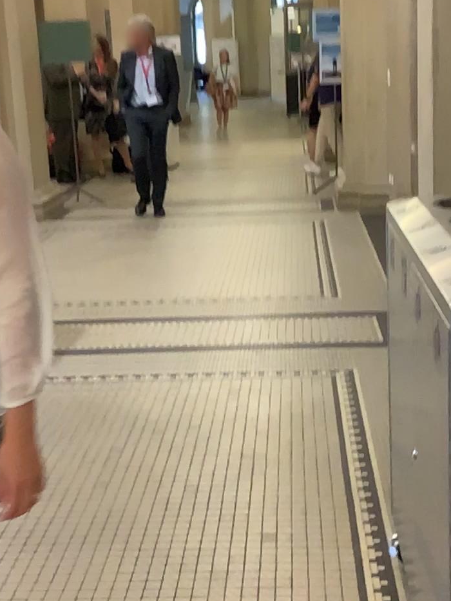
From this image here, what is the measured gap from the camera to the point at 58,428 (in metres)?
4.12

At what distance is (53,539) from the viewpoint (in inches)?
123

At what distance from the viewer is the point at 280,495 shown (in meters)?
3.36

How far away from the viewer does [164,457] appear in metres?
3.75

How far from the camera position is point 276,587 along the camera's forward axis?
2.78 metres

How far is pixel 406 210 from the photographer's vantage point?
2.78m

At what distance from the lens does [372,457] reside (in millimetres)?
3624

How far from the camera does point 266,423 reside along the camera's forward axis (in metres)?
4.00
